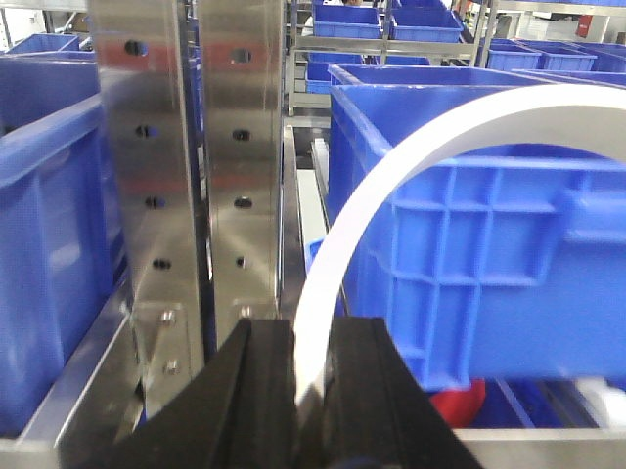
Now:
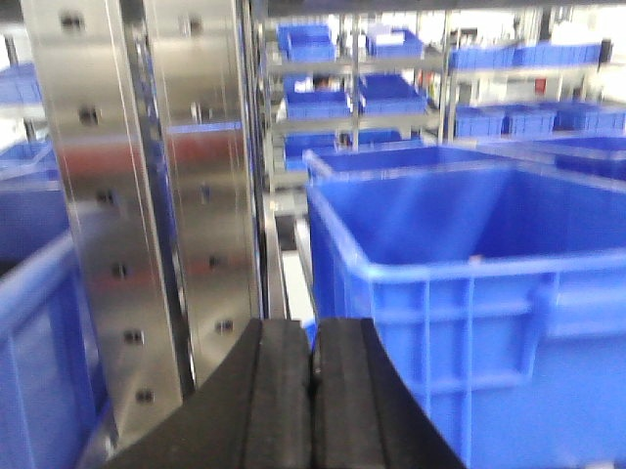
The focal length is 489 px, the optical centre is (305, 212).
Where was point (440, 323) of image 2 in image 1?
[459, 217]
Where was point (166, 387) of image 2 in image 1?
[182, 258]
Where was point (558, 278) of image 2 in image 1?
[589, 181]
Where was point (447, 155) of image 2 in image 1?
[479, 79]
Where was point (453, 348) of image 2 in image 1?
[469, 244]
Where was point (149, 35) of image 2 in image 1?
out of view
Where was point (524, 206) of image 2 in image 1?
hidden
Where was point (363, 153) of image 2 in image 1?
[392, 68]
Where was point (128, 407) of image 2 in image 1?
[145, 273]
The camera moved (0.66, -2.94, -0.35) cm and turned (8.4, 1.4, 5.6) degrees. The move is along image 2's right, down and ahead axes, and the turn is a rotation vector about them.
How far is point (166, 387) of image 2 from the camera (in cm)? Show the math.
Same point in image 1: (182, 258)
Lens distortion: small
Corrected for the turn = (182, 258) rotated by (-8.4, -1.4, -5.6) degrees = (175, 345)
Shift in y = 345 − 387 = -42 px
Pixels from centre = 345 − 212 = 133 px
Depth = (focal length × move down − pixels from centre × move ahead) ÷ shift = (489 × (-2.94) − 133 × (-0.35)) ÷ (-42) = (-1437.66 − (-46.55)) ÷ (-42) = -1391.11 ÷ (-42) = 33.1 cm
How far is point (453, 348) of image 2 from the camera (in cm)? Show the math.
Same point in image 1: (469, 244)
Lens distortion: small
Corrected for the turn = (469, 244) rotated by (-8.4, -1.4, -5.6) degrees = (465, 301)
Shift in y = 301 − 348 = -47 px
Pixels from centre = 301 − 212 = 89 px
Depth = (focal length × move down − pixels from centre × move ahead) ÷ shift = (489 × (-2.94) − 89 × (-0.35)) ÷ (-47) = (-1437.66 − (-31.15)) ÷ (-47) = -1406.51 ÷ (-47) = 29.9 cm
